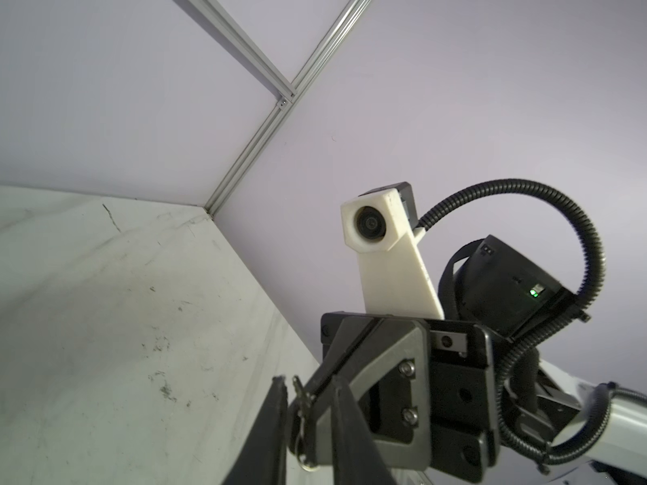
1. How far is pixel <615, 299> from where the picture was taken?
Somewhere near 21.8 inches.
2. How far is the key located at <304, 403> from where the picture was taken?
Somewhere near 4.2 inches.
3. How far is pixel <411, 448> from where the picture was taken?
Somewhere near 5.2 inches.
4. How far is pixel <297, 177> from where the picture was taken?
Somewhere near 29.2 inches.
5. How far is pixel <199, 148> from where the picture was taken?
Somewhere near 25.4 inches.
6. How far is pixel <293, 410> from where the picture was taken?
Somewhere near 4.2 inches.
